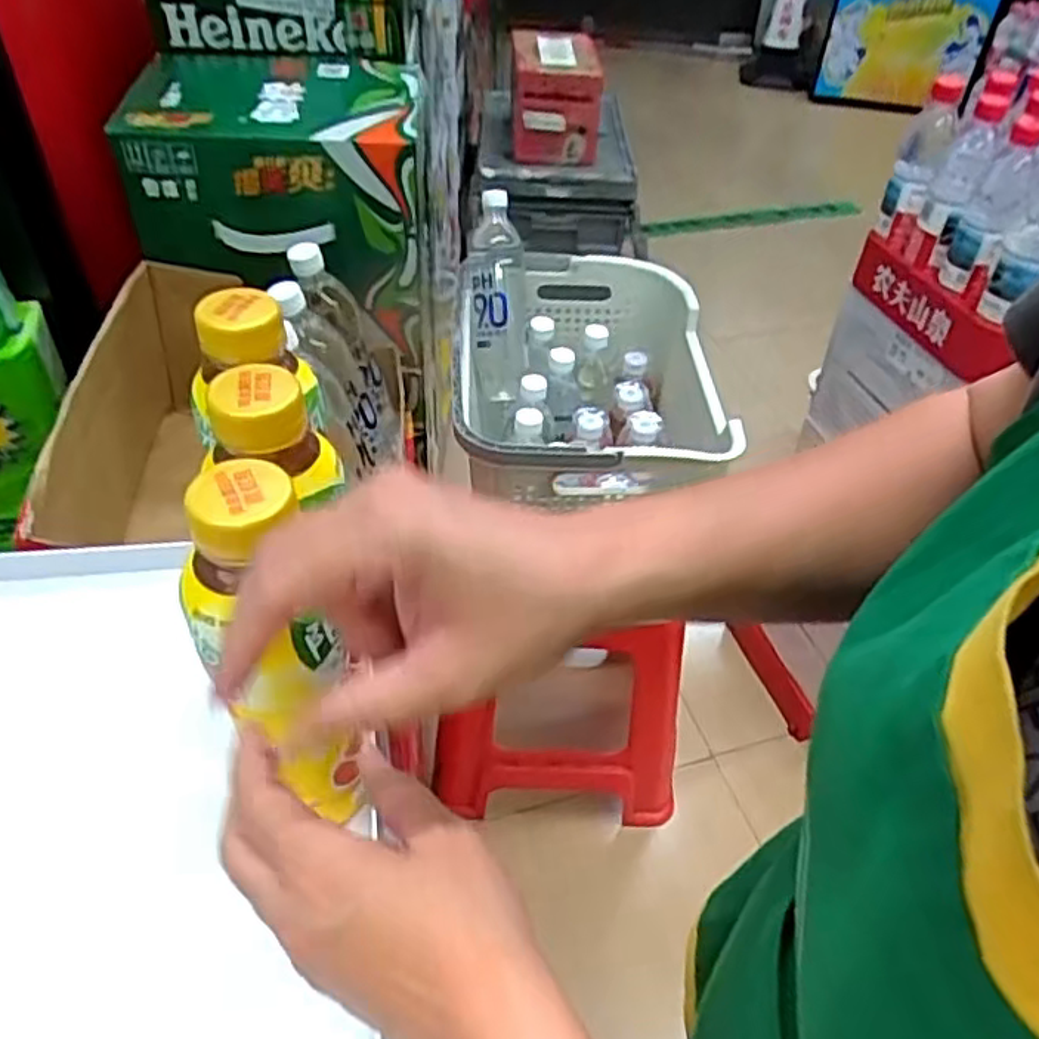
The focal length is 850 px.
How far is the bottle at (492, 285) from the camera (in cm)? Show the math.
Edge pixels: (494, 189), (499, 405)
Actual span: about 26.2 cm
Span in pixels = sqrt((499 - 494)^2 + (405 - 189)^2) = 216 px
Depth = focal length * actual span / span in pixels = 850 * 26.2 / 216 = 103.1 cm
